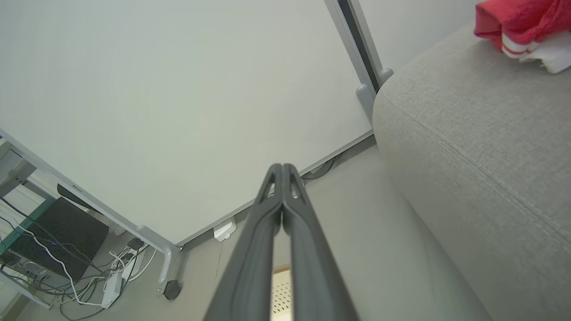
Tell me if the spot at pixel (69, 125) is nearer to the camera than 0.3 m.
No.
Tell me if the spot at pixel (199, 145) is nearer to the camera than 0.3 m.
No.
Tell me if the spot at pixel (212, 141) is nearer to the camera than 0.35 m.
No.
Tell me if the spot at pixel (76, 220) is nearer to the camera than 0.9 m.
No.
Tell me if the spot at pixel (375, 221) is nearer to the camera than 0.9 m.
Yes.
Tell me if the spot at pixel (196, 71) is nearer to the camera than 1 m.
Yes.
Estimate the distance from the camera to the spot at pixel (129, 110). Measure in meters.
About 0.616 m from the camera.
